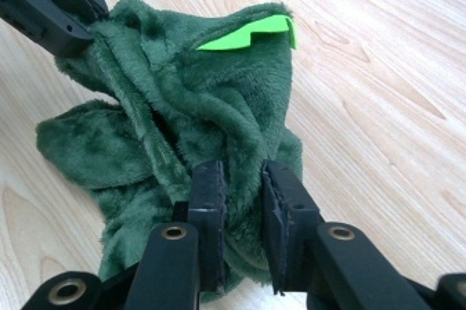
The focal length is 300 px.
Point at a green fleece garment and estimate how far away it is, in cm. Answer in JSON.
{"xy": [197, 114], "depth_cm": 11.0}
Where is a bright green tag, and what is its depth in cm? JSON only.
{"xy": [277, 24], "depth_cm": 11.4}
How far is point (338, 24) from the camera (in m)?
0.269
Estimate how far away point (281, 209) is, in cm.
8.0
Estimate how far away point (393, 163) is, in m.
0.206
